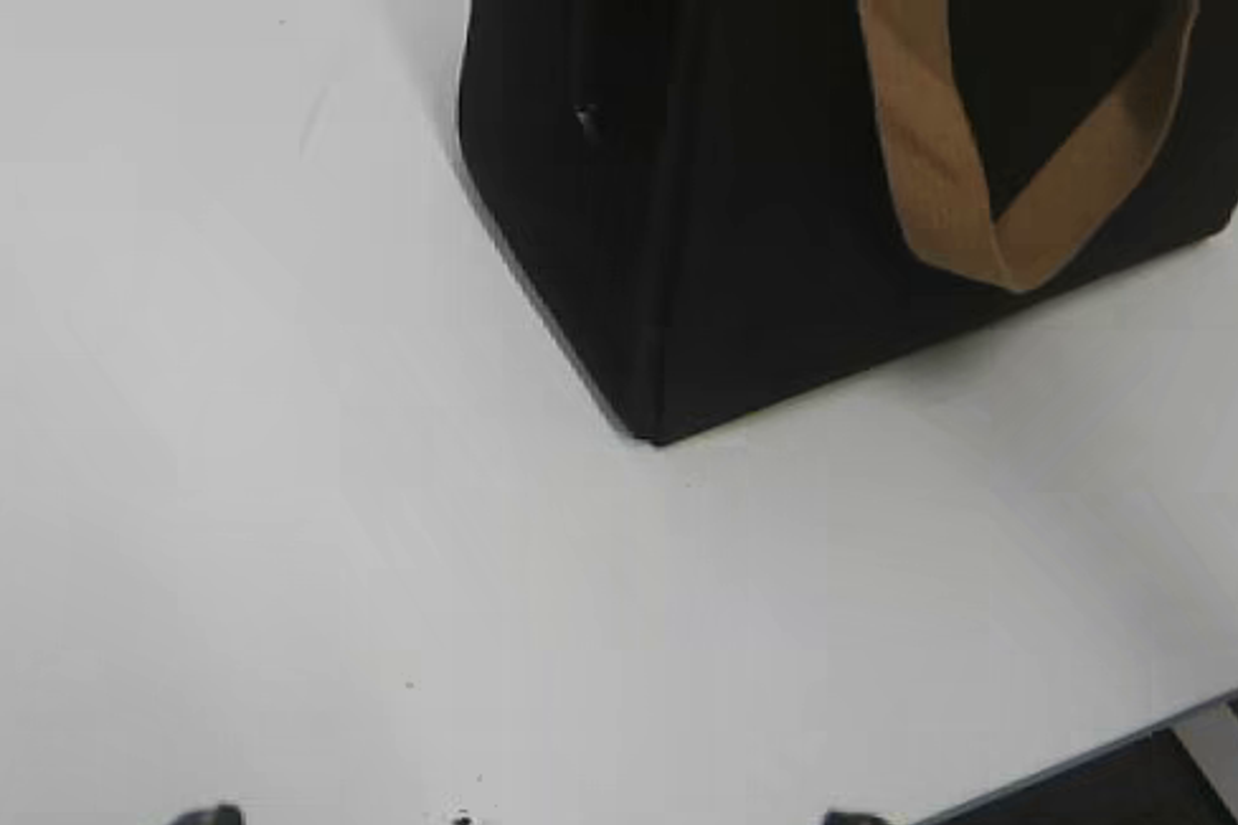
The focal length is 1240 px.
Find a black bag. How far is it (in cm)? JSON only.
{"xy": [757, 229], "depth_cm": 36.1}
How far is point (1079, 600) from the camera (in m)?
0.402
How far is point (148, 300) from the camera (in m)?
0.460
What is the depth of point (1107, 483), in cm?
42.5
